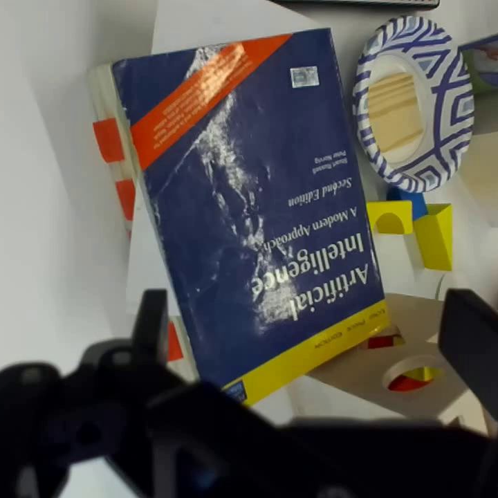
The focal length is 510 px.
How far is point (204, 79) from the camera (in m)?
0.328
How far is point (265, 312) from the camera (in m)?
0.366
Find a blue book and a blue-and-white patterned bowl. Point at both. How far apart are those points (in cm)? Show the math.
Blue book: pixel (232, 115), depth ≈ 34.1 cm
Blue-and-white patterned bowl: pixel (411, 39), depth ≈ 45.1 cm
Offset across the image ≈ 19.1 cm
Depth offset = 45.1 - 34.1 = 11.0 cm
Straight-line distance = √(offset across the image² + depth offset²) = √(19.1² + 11.0²) = 22.0 cm
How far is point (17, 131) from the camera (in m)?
0.321
